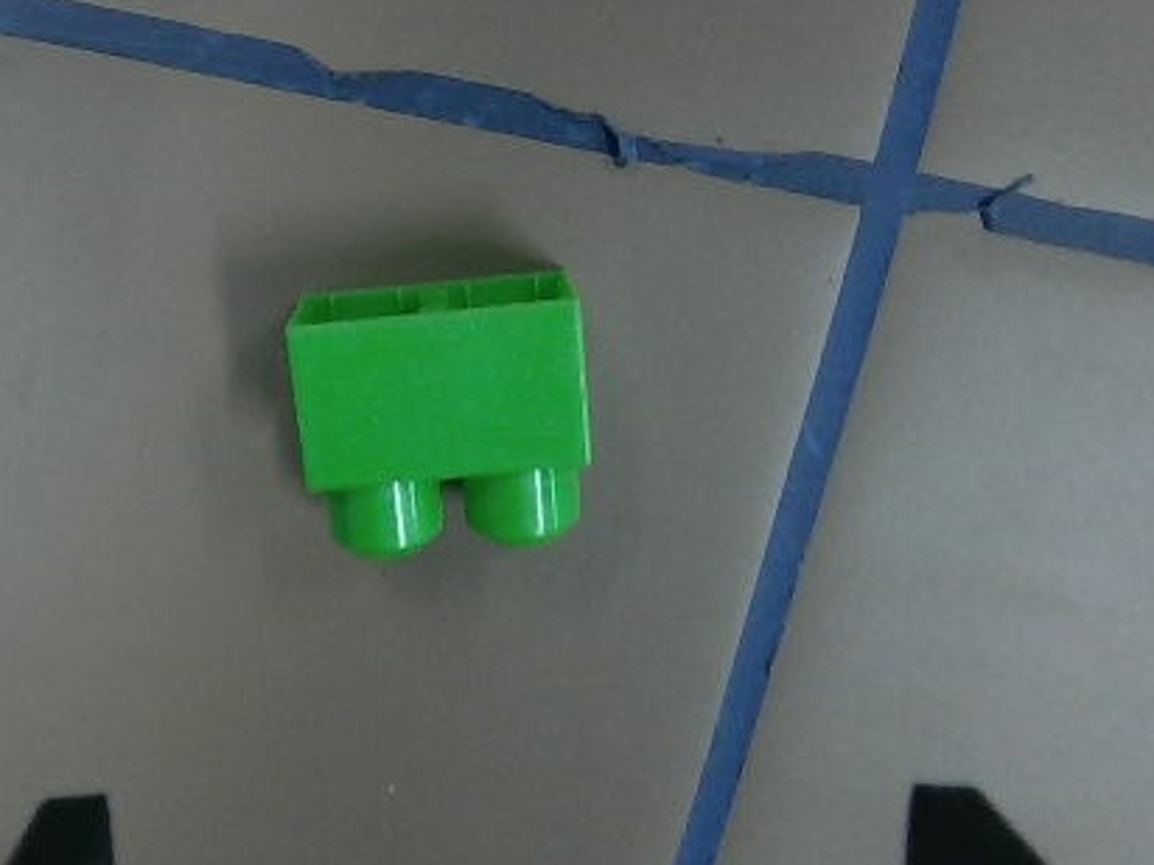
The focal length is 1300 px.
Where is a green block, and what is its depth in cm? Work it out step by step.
Pixel: (429, 382)
Edges: (301, 430), (585, 403)
Span in the image = sqrt((585 - 301)^2 + (430 - 403)^2) = 285 px
Actual span: about 6.1 cm
Depth = focal length * actual span / span in the image = 1300 * 6.1 / 285 = 27.8 cm
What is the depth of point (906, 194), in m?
0.296
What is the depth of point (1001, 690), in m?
0.324
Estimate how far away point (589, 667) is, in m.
0.325
